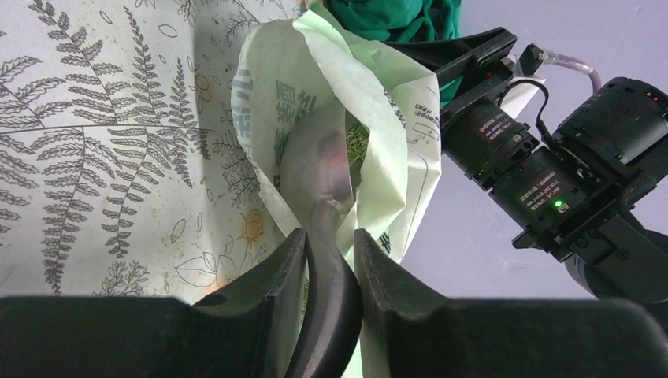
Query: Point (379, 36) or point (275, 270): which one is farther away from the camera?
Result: point (379, 36)
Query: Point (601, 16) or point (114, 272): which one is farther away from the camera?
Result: point (601, 16)
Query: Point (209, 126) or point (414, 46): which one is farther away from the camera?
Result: point (414, 46)
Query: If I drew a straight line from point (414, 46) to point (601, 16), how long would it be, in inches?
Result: 14
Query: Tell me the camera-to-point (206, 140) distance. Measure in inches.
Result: 7
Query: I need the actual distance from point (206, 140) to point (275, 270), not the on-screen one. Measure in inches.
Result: 4
